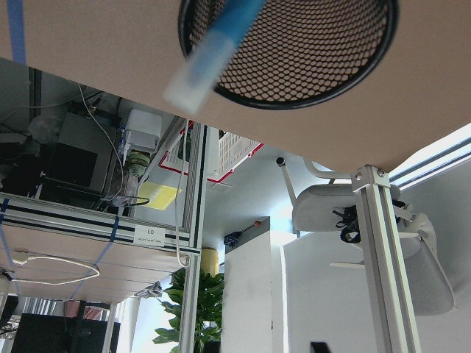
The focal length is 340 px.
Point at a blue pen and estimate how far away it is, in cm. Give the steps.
Location: (218, 38)
Edges: (201, 40), (229, 59)
Span in the image = sqrt((229 - 201)^2 + (59 - 40)^2) = 34 px
Real span: about 1.9 cm
Depth = focal length * real span / span in the image = 340 * 1.9 / 34 = 19.0 cm
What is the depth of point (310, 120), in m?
0.360
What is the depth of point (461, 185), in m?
1.662
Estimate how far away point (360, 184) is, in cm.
43.3
